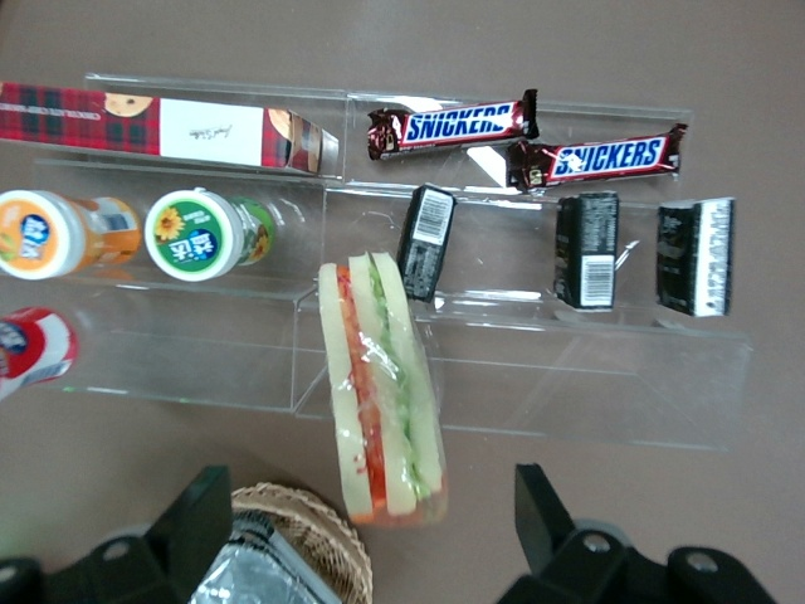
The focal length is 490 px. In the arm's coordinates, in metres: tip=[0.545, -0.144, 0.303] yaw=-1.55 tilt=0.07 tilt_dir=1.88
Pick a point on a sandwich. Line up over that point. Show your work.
Sandwich: pixel (380, 393)
Where the gripper would land: (402, 379)
Offset right in the picture ≈ -0.010 m
Offset up in the picture ≈ -0.005 m
Picture right, in the arm's axes = (cos(yaw), sin(yaw)) = (cos(-1.55), sin(-1.55)) = (0.021, -1.000)
Picture up, in the arm's axes = (-sin(yaw), cos(yaw)) = (1.000, 0.021)
Move = offset right · picture right + offset up · picture up = -0.010 · (0.021, -1.000) + (-0.005) · (1.000, 0.021) = (-0.005, 0.010) m
Goal = tip + move = (0.545, -0.144) + (-0.005, 0.010) = (0.540, -0.134) m
Distance to move = √((-0.005)² + 0.010²) = 0.011 m
Lined up before moving (within 0.02 m)? 0.011 < 0.02, so yes
